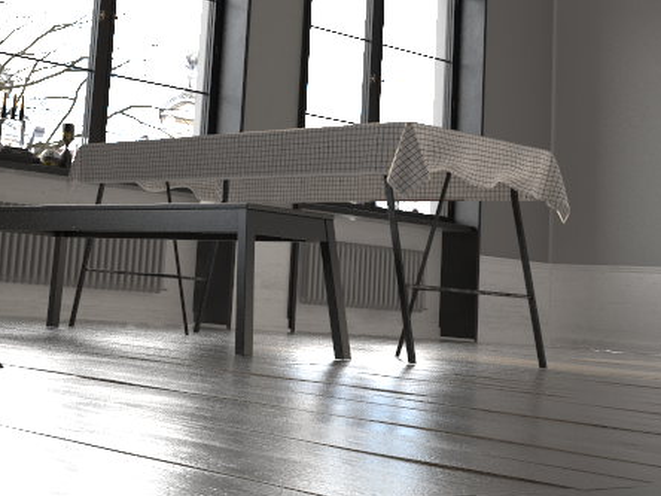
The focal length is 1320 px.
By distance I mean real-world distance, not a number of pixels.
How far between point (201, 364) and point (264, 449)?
1823 mm

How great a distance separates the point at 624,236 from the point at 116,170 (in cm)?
521

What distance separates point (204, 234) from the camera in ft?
15.6

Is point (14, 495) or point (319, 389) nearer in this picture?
point (14, 495)

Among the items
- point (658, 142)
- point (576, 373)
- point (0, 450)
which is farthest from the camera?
point (658, 142)

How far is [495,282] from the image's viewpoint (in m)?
9.68

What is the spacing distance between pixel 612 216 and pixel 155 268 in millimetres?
3731

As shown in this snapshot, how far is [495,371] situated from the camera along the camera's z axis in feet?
14.0

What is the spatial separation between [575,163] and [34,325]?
5.53 m

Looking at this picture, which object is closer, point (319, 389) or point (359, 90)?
point (319, 389)

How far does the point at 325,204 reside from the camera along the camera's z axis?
28.6ft

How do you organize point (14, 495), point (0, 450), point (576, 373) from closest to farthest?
1. point (14, 495)
2. point (0, 450)
3. point (576, 373)

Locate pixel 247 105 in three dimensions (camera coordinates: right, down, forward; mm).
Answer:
(-495, -858, 7946)

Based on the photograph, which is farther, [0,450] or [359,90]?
[359,90]

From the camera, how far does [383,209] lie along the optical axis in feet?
29.9

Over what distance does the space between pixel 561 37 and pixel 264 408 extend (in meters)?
8.55

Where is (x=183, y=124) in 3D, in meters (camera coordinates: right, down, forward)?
(-5.30, -4.44, 47.56)

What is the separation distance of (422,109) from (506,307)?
157 feet

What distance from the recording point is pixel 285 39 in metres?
8.17

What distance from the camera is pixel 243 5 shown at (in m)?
7.91

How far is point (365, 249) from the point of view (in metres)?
9.00

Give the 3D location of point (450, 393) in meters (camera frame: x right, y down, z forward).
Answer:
(0.24, 0.30, 2.84)

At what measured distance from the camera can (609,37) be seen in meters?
9.91
